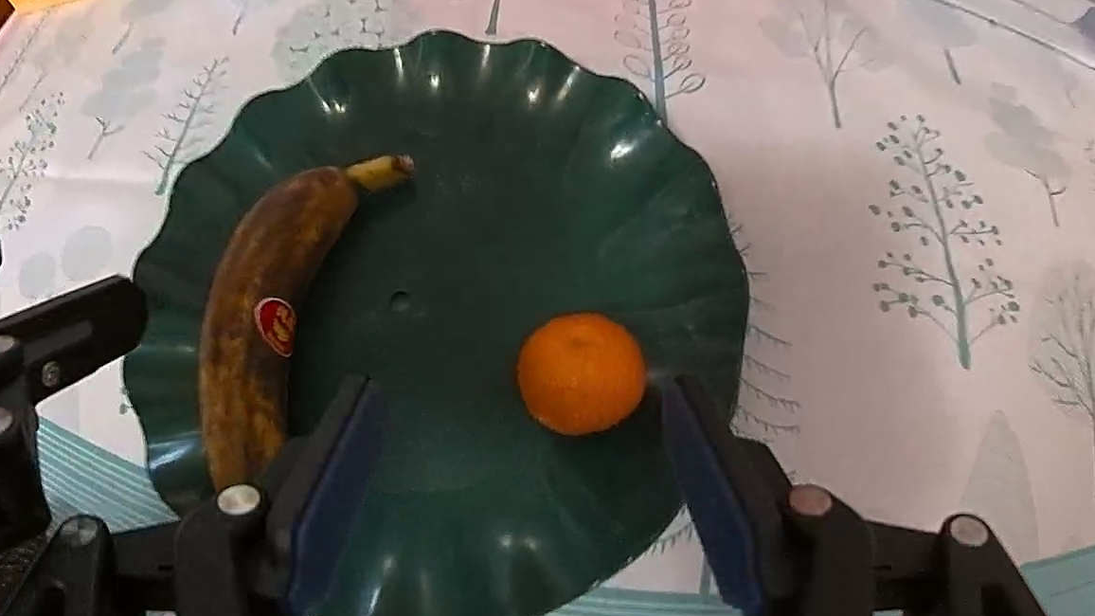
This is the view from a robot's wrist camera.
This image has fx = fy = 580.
[request] Going by the photo, to move the green plate @ (x=483, y=114) to where the banana @ (x=256, y=322) is, would you go right or left?
(A) left (B) right
[reply] (A)
[request] Is the tangerine @ (x=583, y=374) over 8 cm across?
(A) Yes (B) No
[reply] (B)
[request] In the picture, would the tangerine @ (x=583, y=374) be moved right or left to get to the banana @ (x=256, y=322)?
(A) left (B) right
[reply] (A)
[request] The green plate @ (x=483, y=114) is fixed. To meet it, should the tangerine @ (x=583, y=374) go farther from the camera or closer to the camera? Select one of those two.
(A) closer (B) farther
[reply] (B)
